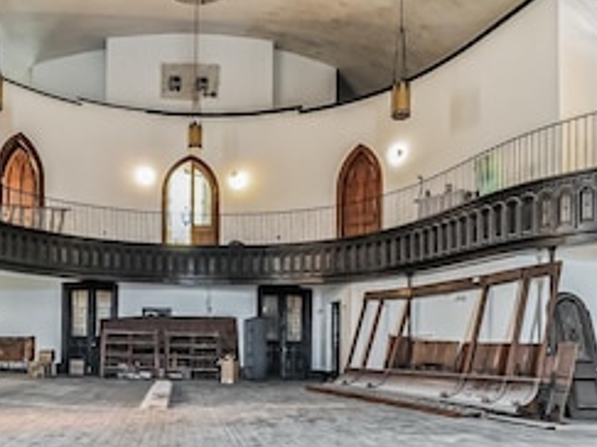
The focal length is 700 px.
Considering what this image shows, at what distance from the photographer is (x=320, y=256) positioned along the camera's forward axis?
54.2 feet

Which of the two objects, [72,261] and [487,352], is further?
[72,261]

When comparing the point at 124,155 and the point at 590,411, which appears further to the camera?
the point at 124,155

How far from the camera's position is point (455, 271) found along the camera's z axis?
14.5 metres

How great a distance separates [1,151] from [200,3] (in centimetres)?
566

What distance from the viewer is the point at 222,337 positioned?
17414 millimetres

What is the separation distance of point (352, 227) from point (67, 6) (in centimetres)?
850

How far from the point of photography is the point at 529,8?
13.1m

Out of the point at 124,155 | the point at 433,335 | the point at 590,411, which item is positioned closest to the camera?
the point at 590,411

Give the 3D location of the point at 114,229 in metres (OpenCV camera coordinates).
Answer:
(-4.81, 0.18, 17.80)

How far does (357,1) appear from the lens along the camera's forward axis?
1641cm

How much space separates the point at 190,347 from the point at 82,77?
8.18 metres

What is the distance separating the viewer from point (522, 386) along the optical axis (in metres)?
9.31

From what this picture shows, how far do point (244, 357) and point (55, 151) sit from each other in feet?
23.4

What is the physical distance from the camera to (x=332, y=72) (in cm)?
2086

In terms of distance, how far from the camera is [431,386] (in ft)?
36.7

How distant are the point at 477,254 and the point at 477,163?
7.35 ft

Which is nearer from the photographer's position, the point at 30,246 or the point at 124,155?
the point at 30,246

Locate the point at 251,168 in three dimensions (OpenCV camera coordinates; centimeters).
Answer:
(-132, -139, 1880)

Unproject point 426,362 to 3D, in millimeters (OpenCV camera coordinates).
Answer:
(2125, 2411, 12167)

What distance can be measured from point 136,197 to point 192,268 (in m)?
2.65

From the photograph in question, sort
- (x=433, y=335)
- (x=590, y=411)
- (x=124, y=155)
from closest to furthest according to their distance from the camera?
(x=590, y=411) → (x=433, y=335) → (x=124, y=155)

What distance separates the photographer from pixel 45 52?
61.4 ft
